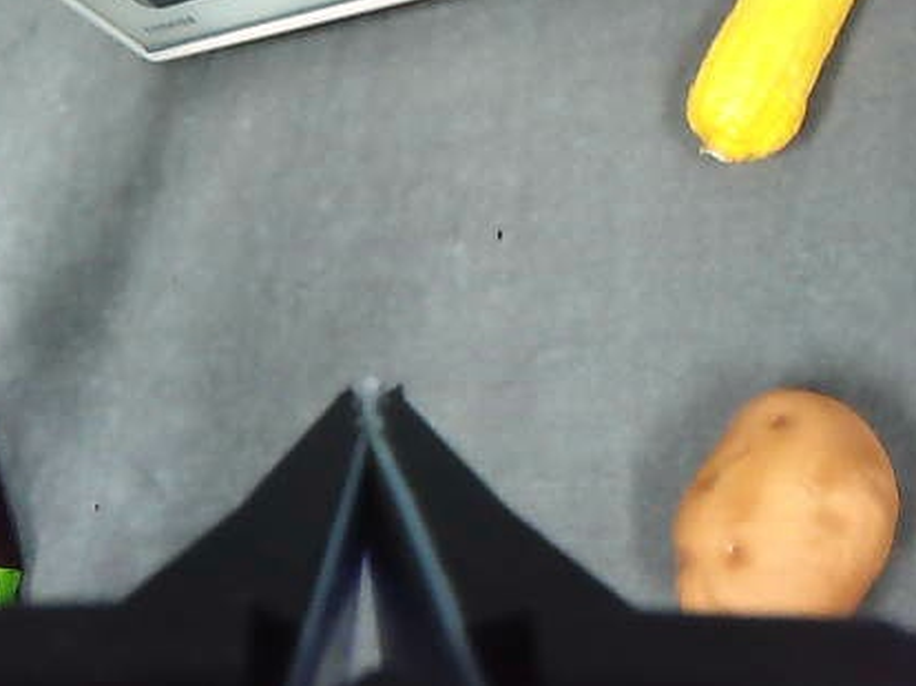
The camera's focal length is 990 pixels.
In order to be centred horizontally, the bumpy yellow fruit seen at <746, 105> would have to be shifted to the left.
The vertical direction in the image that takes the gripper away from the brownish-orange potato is up.
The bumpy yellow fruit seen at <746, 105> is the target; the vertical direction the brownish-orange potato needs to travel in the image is up.
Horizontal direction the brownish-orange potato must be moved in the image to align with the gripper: left.
